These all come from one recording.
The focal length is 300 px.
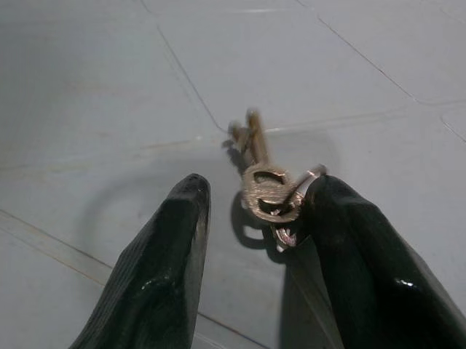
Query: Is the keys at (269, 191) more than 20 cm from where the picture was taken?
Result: no
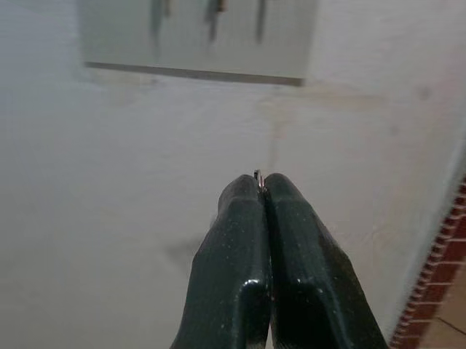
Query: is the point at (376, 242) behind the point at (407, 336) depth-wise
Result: no
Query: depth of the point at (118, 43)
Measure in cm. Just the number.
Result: 37.4
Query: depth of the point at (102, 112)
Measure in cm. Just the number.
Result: 41.5
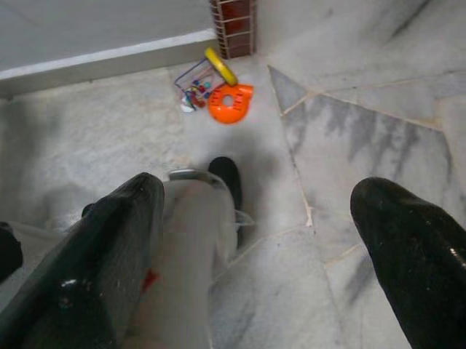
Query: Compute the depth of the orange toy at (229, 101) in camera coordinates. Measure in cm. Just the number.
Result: 62.3
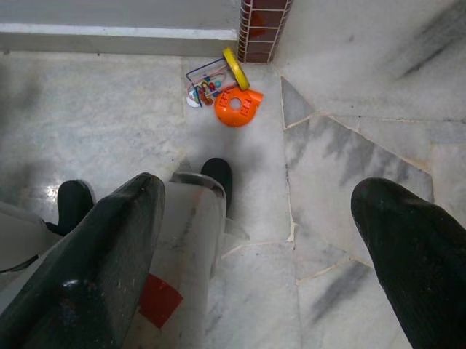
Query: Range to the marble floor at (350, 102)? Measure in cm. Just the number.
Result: 64.3
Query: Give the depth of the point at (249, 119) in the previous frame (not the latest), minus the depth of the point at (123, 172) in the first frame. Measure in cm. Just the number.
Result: 53.0
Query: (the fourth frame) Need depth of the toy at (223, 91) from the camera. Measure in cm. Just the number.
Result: 62.0
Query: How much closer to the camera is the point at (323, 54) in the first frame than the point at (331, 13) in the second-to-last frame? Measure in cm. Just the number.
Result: 45.1
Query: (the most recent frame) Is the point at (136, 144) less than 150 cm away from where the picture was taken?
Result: yes
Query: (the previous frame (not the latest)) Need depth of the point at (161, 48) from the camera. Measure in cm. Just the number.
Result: 57.1
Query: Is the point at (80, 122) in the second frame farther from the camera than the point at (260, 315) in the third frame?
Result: no
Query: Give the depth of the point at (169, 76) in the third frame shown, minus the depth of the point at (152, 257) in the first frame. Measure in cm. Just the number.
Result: 59.0
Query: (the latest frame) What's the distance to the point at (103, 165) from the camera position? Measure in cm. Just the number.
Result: 64.0
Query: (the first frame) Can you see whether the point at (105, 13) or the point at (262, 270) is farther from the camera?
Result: point at (105, 13)
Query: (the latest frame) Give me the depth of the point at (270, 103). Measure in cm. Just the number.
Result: 63.9
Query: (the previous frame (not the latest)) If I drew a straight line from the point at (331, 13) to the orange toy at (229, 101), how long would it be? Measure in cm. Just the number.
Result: 29.0
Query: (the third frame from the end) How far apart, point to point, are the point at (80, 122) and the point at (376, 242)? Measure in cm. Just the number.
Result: 52.9
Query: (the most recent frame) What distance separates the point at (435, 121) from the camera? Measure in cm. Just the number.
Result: 64.6
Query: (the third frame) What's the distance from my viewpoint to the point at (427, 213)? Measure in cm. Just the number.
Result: 6.9
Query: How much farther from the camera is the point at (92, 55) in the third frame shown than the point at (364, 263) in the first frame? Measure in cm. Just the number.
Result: 51.0
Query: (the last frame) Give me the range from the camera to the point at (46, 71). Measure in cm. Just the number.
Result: 63.7
